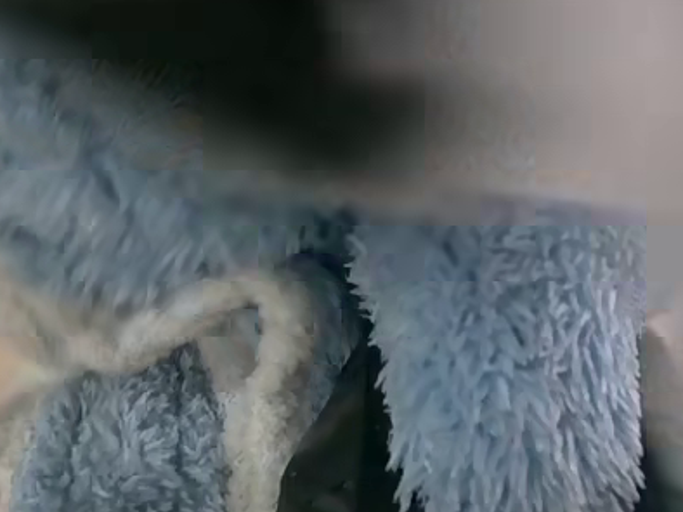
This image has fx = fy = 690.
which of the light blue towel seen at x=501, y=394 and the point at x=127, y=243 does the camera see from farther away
the point at x=127, y=243
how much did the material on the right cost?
can't tell from a photo
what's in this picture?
a close-up of fluffy light blue material, with a cream-coloured fuzzy strip on the left and some dark areas behind.
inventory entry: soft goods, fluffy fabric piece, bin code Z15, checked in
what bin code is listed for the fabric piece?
Z15
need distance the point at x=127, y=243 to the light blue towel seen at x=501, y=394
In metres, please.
0.047 meters
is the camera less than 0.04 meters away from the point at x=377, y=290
no
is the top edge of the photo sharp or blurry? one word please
blurry
